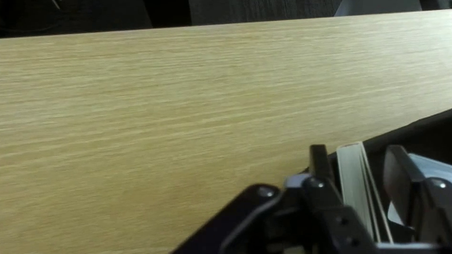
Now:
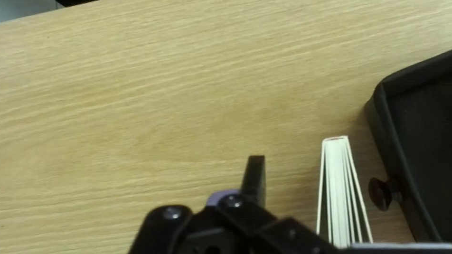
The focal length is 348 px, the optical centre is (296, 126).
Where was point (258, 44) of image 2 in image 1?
[172, 112]
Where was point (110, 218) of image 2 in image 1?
out of view
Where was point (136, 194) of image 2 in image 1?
out of view
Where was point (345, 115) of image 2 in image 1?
hidden
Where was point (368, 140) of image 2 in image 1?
hidden
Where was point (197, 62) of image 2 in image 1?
[94, 129]
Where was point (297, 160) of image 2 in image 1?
hidden
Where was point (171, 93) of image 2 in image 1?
[54, 165]
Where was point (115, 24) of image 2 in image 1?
out of view
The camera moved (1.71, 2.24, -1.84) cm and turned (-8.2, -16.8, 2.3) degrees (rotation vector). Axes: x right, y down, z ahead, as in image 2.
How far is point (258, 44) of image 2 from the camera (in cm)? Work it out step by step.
Same point in image 1: (172, 112)
Lens distortion: small
With the camera's turn undone = (172, 112) rotated by (8.2, 16.8, -2.3) degrees = (277, 66)
Shift in y = 66 - 44 = 22 px
Pixels from centre = 66 - 126 = -60 px
Depth = (focal length * move down - pixels from centre * move ahead) / shift = (348 * 2.24 - (-60) * (-1.84)) / 22 = (779.52 - 110.4) / 22 = 669.12 / 22 = 30.4 cm
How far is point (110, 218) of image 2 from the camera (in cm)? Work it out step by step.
Same point in image 1: out of view, so can't triangulate
Estimated depth ~ 28.8 cm
